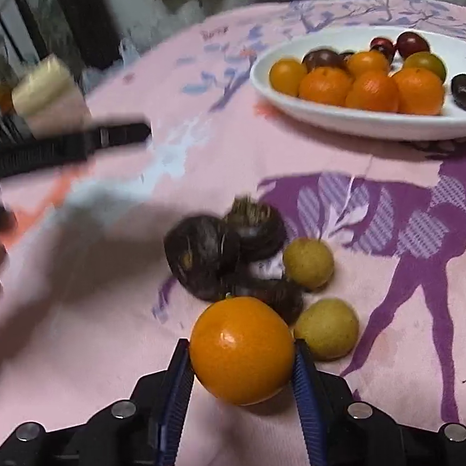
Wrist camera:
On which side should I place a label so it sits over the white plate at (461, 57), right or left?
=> Right.
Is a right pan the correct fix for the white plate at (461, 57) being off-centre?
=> Yes.
